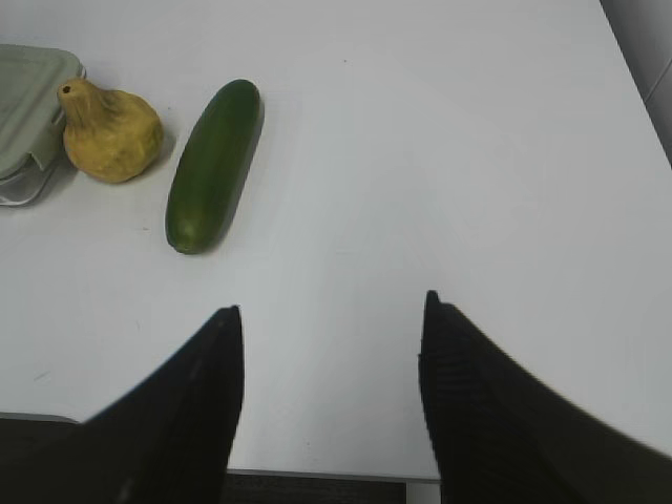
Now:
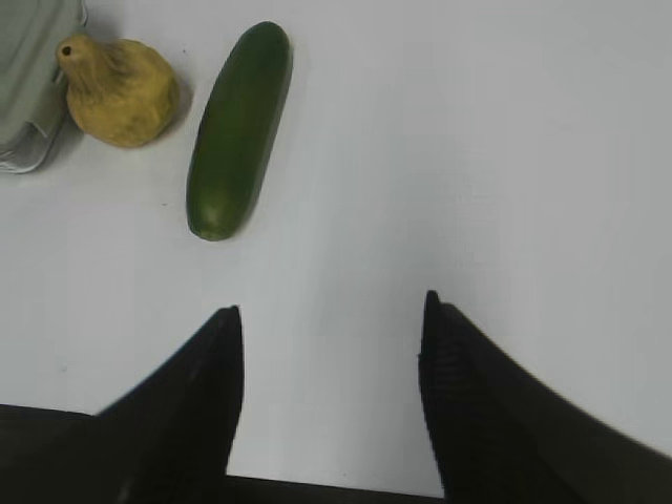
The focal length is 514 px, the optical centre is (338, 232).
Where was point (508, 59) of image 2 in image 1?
[449, 107]
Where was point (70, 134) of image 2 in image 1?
[63, 175]
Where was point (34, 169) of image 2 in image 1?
[28, 202]
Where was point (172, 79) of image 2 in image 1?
[158, 122]
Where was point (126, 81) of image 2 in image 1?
[117, 118]
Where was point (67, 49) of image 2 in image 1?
[67, 88]
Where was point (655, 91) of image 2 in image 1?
[578, 127]
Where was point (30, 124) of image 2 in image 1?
[29, 155]
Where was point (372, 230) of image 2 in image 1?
[336, 244]
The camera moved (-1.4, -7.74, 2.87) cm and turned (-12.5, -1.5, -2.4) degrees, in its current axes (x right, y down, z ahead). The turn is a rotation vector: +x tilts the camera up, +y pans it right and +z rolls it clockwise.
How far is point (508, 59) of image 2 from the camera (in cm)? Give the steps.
Same point in image 1: (449, 107)
Lens distortion: small
Corrected for the turn = (449, 107) rotated by (12.5, 1.5, 2.4) degrees = (481, -16)
Disparity in y = -16 − 59 = -75 px
Pixels from centre = -16 − 232 = -248 px
Depth = (focal length × move down − pixels from centre × move ahead) / disparity = (514 × (-7.74) − (-248) × 2.87) / (-75) = (-3978.36 − (-711.76)) / (-75) = -3266.6 / (-75) = 43.6 cm
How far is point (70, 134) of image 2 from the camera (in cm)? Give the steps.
Same point in image 1: (63, 175)
Lens distortion: small
Corrected for the turn = (63, 175) rotated by (12.5, 1.5, 2.4) degrees = (71, 46)
Disparity in y = 46 − 134 = -88 px
Pixels from centre = 46 − 232 = -186 px
Depth = (focal length × move down − pixels from centre × move ahead) / disparity = (514 × (-7.74) − (-186) × 2.87) / (-88) = (-3978.36 − (-533.82)) / (-88) = -3444.54 / (-88) = 39.1 cm
